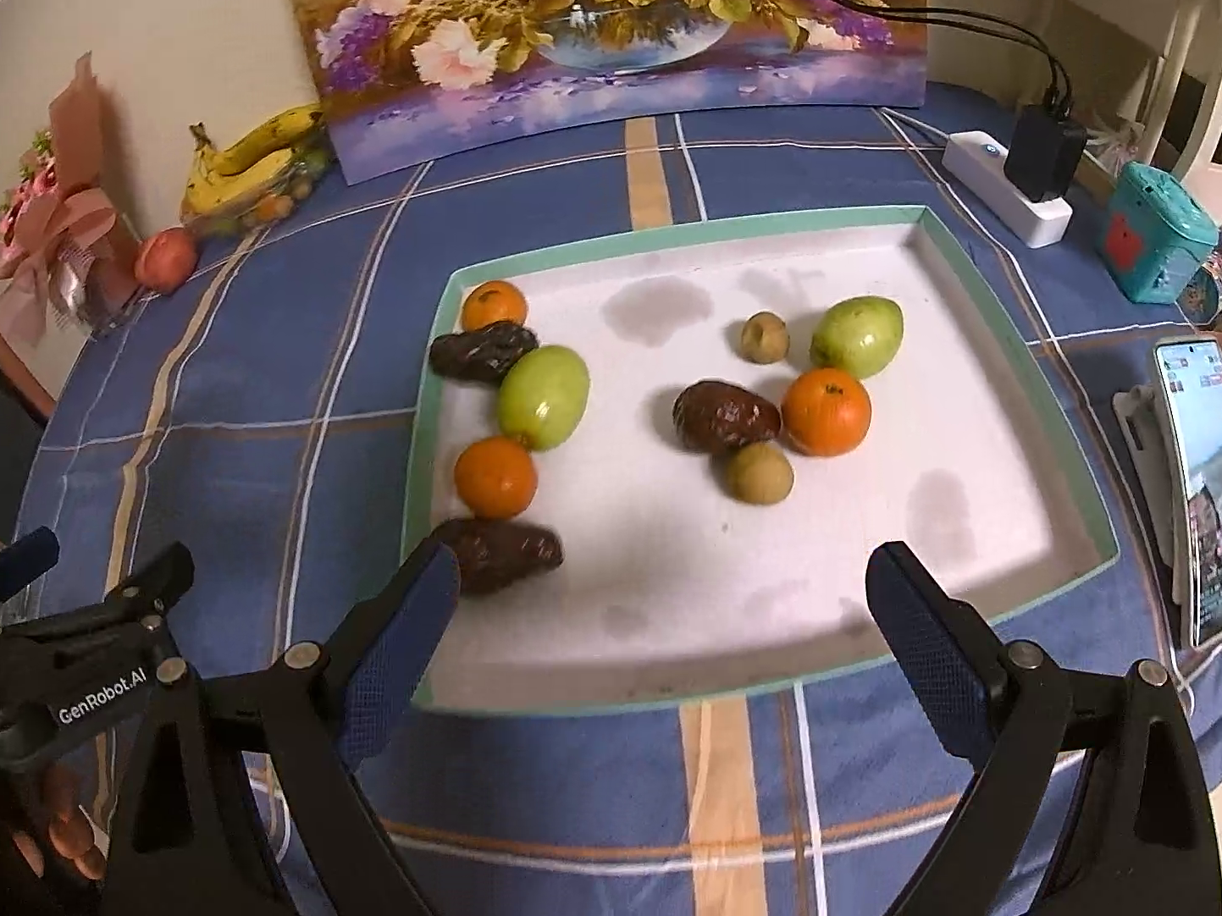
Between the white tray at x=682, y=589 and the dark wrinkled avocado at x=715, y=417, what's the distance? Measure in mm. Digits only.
70
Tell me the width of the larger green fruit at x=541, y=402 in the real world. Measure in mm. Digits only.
38
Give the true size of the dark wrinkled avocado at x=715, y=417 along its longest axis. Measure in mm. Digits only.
42
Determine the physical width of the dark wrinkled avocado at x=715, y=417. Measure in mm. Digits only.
28
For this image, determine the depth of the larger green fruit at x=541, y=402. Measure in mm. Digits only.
214
